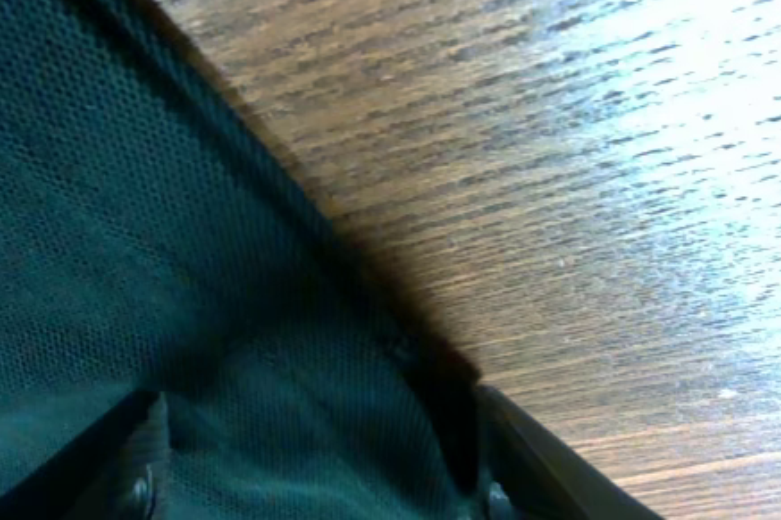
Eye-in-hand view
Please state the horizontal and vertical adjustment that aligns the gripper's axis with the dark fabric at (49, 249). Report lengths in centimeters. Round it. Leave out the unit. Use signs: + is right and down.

-3, -3

